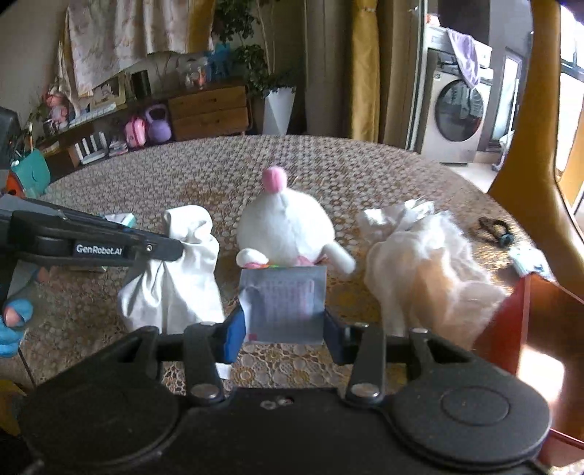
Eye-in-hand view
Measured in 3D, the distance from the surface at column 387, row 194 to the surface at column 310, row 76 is 1.4 metres.
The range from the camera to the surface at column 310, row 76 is 1.5 metres.
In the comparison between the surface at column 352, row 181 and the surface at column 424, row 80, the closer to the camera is the surface at column 352, row 181.
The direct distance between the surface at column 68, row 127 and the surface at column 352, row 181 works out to 2.0 metres.
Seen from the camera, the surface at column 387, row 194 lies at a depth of 0.4 metres.
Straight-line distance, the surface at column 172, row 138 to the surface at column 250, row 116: 0.5 metres.
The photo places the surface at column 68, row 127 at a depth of 1.3 metres.
